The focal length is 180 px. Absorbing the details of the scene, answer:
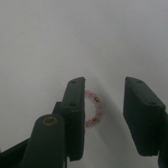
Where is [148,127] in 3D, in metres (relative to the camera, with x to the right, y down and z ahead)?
(0.027, 0.018, 0.074)

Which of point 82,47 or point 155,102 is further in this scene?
point 82,47

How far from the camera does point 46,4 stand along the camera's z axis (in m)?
0.148

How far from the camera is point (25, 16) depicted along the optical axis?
146mm

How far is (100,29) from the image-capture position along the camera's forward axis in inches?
5.50

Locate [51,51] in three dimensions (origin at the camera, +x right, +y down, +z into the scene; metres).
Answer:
(-0.025, -0.026, 0.138)

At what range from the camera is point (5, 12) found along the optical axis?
5.84 inches

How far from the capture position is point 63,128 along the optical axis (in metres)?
0.065

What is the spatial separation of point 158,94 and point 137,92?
53 mm

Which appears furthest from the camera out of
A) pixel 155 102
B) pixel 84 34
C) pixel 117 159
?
pixel 84 34

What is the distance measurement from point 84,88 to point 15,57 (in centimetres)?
7.4

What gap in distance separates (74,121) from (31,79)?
74 millimetres

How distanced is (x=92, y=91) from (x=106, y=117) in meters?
0.021

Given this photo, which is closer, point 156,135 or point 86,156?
point 156,135

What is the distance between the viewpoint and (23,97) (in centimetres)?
13.2

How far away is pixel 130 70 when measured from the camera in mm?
131

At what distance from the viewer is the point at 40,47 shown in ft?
0.457

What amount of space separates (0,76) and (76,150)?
93mm

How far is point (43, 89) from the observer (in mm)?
132

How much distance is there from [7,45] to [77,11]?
63 millimetres

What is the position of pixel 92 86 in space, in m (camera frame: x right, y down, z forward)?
(0.007, 0.002, 0.130)

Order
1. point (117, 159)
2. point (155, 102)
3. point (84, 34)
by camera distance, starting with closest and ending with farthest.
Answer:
point (155, 102), point (117, 159), point (84, 34)

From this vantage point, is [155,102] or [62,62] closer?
[155,102]
